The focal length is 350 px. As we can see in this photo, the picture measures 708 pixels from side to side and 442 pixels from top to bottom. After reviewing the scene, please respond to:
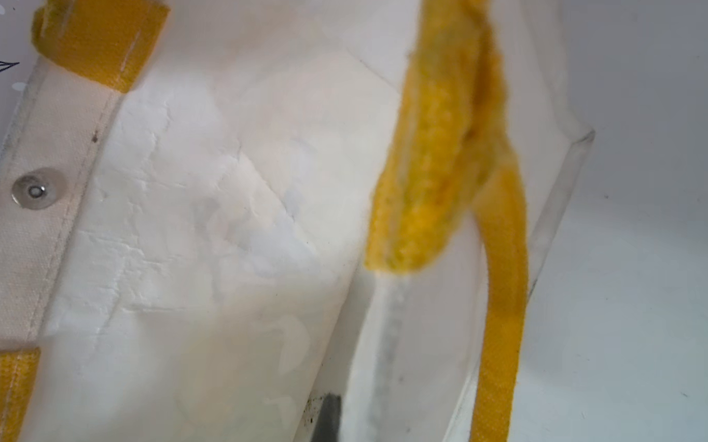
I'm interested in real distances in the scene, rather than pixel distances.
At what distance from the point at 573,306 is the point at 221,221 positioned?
260 millimetres

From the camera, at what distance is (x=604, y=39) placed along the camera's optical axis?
29.7cm

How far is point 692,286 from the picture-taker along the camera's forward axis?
24.4 cm

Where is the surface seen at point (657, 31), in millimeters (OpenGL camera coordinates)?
(243, 142, -287)

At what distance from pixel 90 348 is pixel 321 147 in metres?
0.187

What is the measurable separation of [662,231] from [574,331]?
9.0 centimetres

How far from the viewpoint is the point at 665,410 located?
234 millimetres

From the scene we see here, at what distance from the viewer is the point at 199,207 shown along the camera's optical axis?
22.9 cm

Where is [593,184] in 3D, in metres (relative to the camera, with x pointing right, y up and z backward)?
(0.182, 0.027, -0.275)

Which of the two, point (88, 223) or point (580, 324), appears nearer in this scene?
point (88, 223)

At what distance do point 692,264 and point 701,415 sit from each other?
89mm

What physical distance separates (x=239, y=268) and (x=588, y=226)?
0.869 ft

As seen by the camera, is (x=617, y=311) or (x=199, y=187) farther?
(x=617, y=311)

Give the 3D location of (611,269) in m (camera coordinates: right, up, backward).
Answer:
(0.184, -0.032, -0.259)

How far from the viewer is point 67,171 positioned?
0.151 metres

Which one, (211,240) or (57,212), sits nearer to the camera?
(57,212)

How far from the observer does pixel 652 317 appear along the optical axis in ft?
0.810

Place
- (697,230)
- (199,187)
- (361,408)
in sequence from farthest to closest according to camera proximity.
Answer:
(697,230) > (199,187) > (361,408)

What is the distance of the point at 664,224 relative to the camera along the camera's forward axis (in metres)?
0.257

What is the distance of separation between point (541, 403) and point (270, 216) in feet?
0.758

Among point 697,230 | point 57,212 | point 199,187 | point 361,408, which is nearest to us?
point 361,408

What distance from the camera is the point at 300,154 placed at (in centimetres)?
25.7

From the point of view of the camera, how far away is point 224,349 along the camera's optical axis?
269 millimetres
